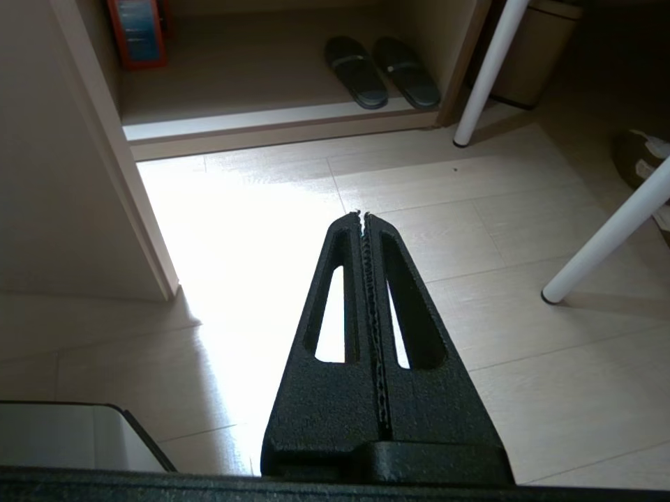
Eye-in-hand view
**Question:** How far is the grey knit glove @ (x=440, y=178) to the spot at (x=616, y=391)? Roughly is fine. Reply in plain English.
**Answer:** The camera can't see the grey knit glove from here.

**Question:** Okay, the spot at (x=216, y=450) versus the bin: which one's closer to the camera? Reply in plain English.
**Answer:** That's the bin.

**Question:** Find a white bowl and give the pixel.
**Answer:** I can't answer that: there isn't a white bowl in the photo.

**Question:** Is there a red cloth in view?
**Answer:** no

